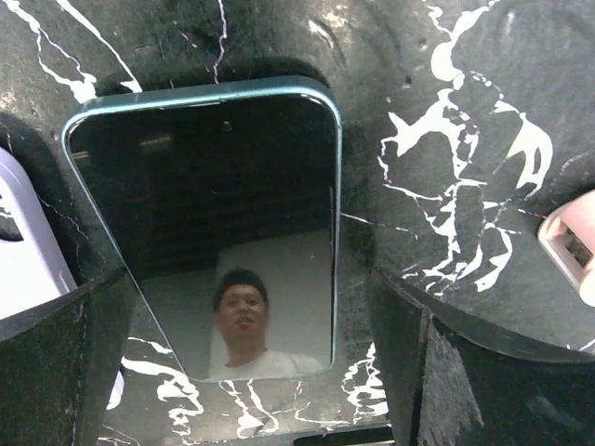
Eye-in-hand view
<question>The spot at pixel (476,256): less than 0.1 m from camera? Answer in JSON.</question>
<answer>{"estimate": false}</answer>
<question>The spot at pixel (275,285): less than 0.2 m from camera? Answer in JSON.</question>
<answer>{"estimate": true}</answer>
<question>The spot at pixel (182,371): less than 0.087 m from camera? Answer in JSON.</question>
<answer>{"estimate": false}</answer>
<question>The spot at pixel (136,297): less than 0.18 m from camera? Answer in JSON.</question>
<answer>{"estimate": true}</answer>
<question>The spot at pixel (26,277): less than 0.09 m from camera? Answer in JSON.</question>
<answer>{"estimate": false}</answer>
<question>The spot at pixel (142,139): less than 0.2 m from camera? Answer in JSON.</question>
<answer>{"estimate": true}</answer>
